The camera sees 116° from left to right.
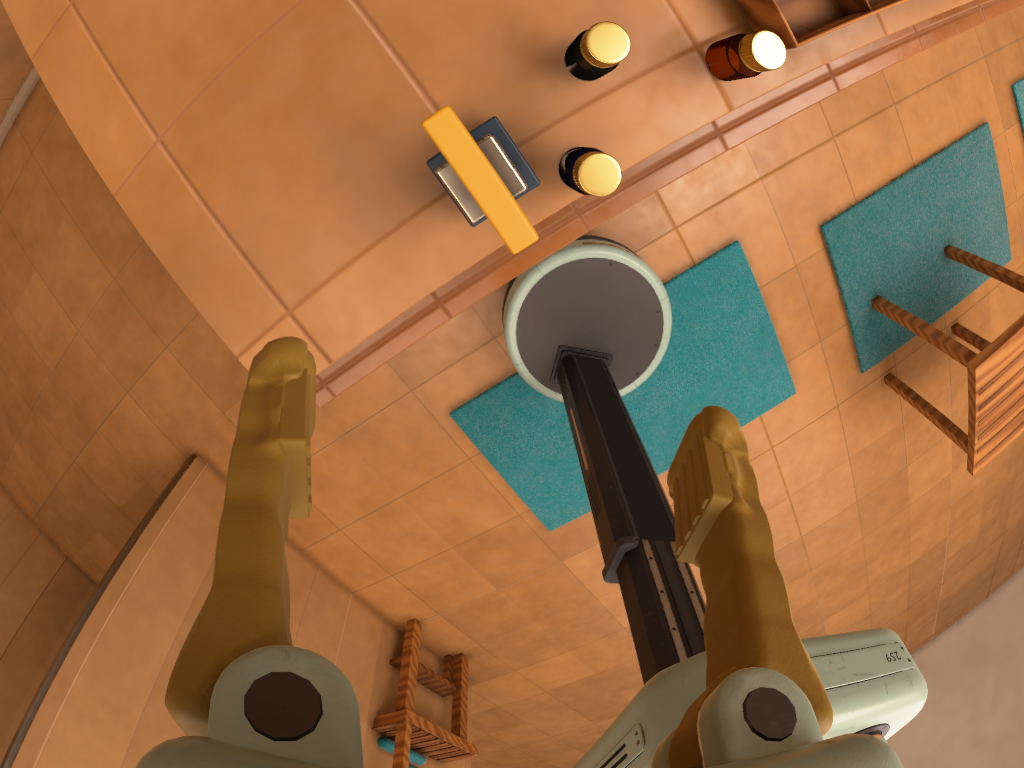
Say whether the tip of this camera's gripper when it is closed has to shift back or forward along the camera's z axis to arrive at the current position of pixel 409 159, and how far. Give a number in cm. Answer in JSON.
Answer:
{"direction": "forward", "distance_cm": 21.6}

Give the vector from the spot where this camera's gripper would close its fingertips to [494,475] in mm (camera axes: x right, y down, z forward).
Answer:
(-56, 293, 1519)

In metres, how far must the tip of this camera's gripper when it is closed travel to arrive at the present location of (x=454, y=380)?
1.363

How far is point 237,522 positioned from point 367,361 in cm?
42.4

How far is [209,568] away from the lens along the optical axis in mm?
1366

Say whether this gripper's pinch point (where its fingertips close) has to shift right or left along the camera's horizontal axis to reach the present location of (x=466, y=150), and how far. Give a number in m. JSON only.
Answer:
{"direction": "left", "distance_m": 0.019}

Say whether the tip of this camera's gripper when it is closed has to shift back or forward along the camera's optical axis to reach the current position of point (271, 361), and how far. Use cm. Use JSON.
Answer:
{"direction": "back", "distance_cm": 2.6}

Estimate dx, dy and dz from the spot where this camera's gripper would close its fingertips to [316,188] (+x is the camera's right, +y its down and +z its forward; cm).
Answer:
(-15.1, -16.2, 22.1)

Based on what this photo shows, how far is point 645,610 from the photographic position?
564 millimetres

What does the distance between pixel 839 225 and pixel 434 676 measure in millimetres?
2275

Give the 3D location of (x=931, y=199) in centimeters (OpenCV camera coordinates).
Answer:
(141.7, -62.3, 121.5)

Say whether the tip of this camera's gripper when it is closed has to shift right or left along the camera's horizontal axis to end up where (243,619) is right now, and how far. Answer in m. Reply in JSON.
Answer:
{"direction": "left", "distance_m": 0.034}

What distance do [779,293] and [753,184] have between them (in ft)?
1.156

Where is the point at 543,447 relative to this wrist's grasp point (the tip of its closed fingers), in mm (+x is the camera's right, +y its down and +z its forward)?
(101, 191, 1447)

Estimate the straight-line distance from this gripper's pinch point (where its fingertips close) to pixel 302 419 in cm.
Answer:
5.6

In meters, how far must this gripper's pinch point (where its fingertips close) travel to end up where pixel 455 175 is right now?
0.149

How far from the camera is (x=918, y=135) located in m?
1.139

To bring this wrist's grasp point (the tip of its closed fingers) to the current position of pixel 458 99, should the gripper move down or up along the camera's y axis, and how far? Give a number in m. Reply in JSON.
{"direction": "up", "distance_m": 0.219}

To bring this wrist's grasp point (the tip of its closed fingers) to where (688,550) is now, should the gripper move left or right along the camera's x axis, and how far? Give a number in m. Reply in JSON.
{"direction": "right", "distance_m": 0.044}

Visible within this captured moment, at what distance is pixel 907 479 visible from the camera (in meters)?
1.806
